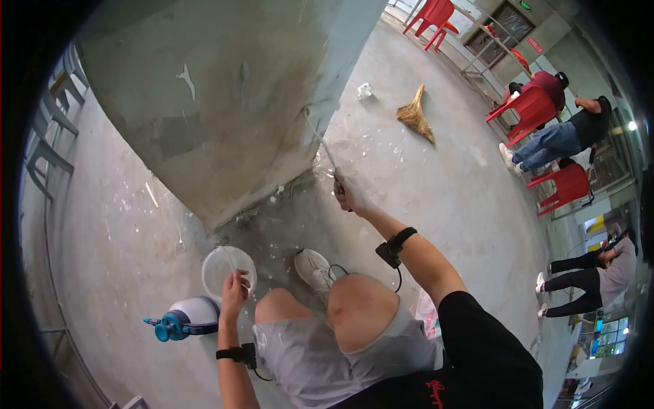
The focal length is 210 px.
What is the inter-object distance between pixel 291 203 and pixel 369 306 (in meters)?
0.64

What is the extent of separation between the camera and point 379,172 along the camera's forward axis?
100.7 cm

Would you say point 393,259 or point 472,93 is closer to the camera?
point 393,259

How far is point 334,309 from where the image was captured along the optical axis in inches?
10.77

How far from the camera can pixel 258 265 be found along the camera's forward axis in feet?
2.31

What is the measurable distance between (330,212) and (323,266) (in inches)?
9.37

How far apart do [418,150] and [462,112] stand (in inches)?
42.97

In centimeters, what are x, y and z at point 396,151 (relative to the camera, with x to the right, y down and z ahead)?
(31.6, -35.7, 108.1)

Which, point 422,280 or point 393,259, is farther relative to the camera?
point 393,259

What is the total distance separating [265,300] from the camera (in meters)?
0.44

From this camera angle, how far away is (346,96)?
1090mm

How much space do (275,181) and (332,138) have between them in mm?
398

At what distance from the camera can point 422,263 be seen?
1.273 feet

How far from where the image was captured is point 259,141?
0.45m

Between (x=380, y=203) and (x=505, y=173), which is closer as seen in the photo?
(x=380, y=203)

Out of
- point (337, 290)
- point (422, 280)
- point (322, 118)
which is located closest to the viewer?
point (337, 290)

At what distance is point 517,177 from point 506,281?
1214 millimetres

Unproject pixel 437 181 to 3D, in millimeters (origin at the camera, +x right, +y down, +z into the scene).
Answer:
(581, -208, 1128)

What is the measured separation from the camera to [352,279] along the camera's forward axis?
12.07 inches

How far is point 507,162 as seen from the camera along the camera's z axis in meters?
1.56

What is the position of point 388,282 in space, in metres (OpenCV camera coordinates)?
(0.208, 0.274, 0.822)

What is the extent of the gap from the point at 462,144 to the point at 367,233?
1.22 meters

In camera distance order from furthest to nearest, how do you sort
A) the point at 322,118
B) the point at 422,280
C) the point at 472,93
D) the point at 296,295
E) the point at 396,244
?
1. the point at 472,93
2. the point at 296,295
3. the point at 322,118
4. the point at 396,244
5. the point at 422,280
